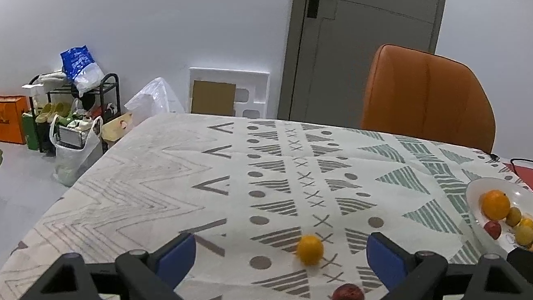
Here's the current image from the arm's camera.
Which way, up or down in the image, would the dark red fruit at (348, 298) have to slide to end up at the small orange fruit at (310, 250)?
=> up
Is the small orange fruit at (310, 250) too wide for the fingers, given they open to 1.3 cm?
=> yes
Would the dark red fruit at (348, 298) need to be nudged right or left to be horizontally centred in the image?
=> left
